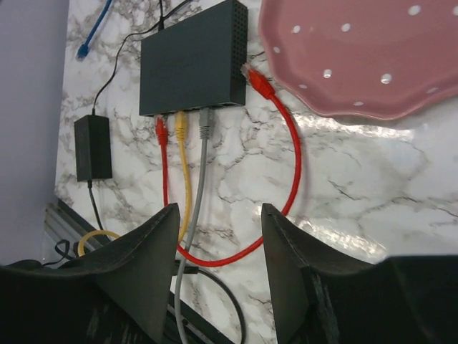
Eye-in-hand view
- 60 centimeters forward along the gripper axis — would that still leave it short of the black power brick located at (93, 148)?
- nope
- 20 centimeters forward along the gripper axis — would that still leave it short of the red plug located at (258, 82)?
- nope
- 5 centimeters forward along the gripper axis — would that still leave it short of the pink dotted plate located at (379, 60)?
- yep
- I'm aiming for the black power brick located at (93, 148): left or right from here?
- left
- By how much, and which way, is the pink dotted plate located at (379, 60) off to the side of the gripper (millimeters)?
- 113 millimeters right
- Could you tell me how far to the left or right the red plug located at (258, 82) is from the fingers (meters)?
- 0.033 meters right
